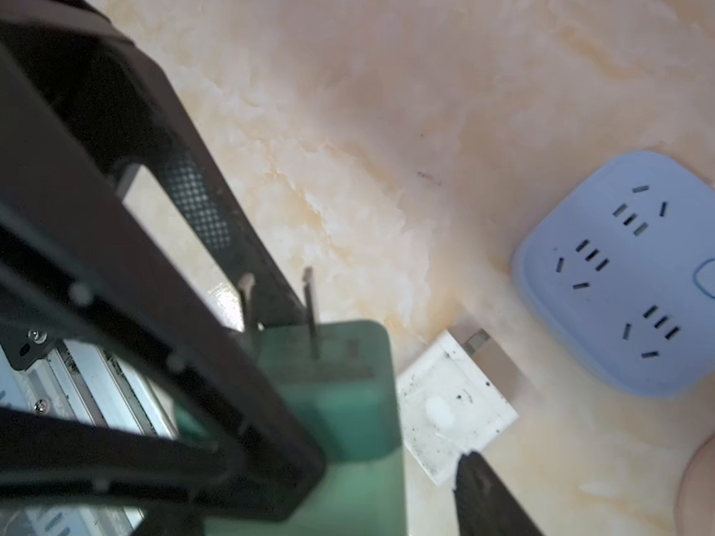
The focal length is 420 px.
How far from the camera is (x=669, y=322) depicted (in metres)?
0.213

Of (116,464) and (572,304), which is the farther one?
(572,304)

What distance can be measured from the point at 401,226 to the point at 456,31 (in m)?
0.129

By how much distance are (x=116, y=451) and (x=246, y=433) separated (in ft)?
0.069

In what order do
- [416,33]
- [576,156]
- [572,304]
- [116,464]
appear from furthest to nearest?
[416,33]
[576,156]
[572,304]
[116,464]

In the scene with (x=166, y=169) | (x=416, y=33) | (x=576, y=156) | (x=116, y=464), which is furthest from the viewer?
(x=416, y=33)

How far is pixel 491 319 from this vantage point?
258 mm

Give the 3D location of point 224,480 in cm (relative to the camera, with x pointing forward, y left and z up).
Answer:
(6.7, 2.1, -3.2)

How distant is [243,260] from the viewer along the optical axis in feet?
0.300

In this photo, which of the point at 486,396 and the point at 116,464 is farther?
the point at 486,396

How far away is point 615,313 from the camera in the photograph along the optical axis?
0.714 feet

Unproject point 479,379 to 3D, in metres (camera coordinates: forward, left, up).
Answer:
(0.226, -0.063, -0.054)

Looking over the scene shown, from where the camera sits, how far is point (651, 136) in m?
0.249

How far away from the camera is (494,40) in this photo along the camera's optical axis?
269 mm

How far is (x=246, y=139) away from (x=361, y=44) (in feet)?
0.341

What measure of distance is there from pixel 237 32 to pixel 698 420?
37.1 cm

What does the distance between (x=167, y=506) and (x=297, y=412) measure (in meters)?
0.025

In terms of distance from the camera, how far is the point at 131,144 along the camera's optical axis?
8.3 centimetres

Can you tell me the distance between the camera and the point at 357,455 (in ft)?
0.243

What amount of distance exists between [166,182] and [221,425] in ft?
0.164

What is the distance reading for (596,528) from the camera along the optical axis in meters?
0.240

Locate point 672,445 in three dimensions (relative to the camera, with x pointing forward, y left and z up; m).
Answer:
(0.236, -0.166, -0.087)

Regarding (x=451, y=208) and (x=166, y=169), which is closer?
(x=166, y=169)
